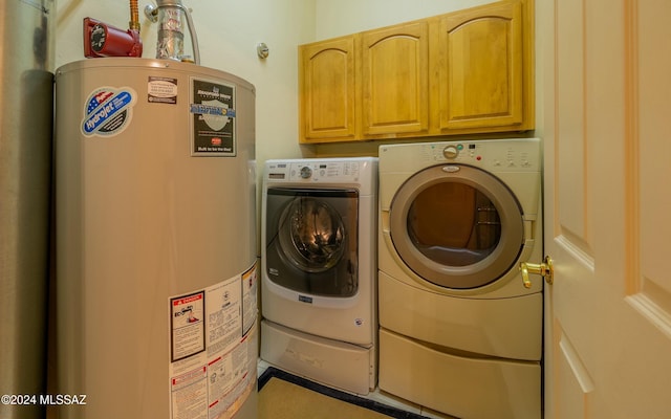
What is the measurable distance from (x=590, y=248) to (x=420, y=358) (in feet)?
3.67

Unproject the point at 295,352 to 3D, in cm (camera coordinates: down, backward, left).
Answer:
(80, -156, 23)

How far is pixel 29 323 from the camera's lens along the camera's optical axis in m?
0.58

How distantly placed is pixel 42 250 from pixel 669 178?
1027 millimetres

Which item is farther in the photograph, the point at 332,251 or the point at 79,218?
the point at 332,251

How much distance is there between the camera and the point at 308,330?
1511 mm

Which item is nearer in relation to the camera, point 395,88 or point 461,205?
point 461,205

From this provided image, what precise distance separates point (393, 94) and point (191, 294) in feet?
5.55

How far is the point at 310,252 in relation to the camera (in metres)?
1.57

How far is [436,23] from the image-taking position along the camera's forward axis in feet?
5.52

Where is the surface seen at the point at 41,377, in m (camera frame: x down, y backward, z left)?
(0.38, -0.62, 0.66)

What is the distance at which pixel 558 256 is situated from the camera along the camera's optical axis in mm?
621

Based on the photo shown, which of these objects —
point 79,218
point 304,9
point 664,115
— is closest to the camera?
point 664,115

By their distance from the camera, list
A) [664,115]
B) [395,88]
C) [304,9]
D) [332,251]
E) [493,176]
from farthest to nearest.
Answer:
[304,9]
[395,88]
[332,251]
[493,176]
[664,115]

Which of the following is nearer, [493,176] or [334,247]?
[493,176]

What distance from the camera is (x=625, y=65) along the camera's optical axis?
0.33 meters

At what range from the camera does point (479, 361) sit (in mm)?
1244

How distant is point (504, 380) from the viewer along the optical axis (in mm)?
1206

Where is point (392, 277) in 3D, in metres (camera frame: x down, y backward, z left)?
(0.34, -1.40, -0.29)

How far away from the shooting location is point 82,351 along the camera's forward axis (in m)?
0.58

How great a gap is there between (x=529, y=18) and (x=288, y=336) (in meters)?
2.18

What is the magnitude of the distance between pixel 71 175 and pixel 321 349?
132cm

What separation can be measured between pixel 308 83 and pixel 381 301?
5.35ft
